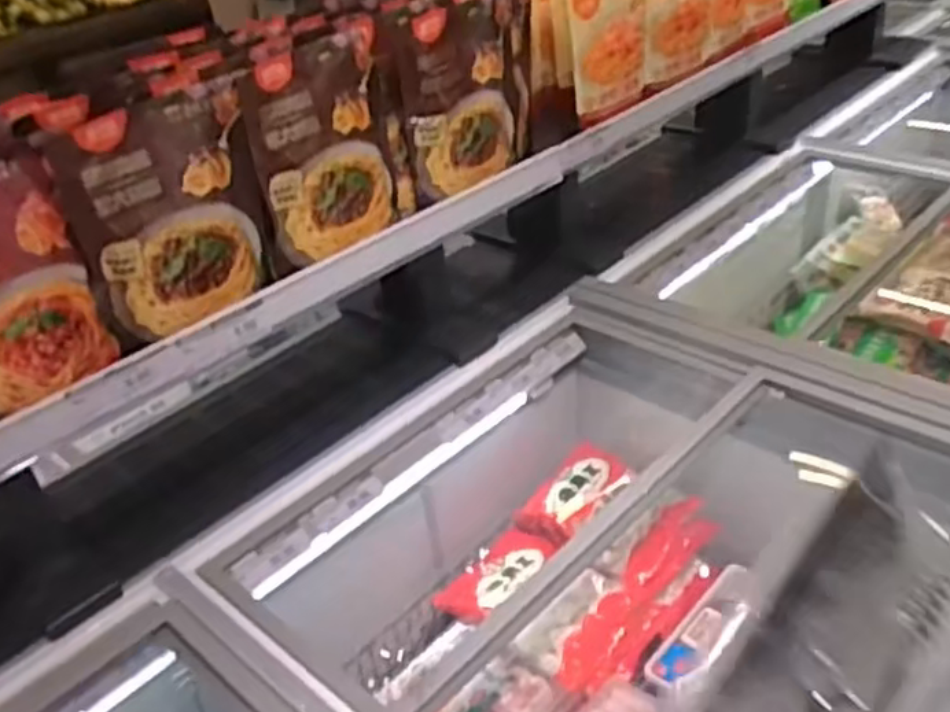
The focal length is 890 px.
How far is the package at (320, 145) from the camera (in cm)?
94.9
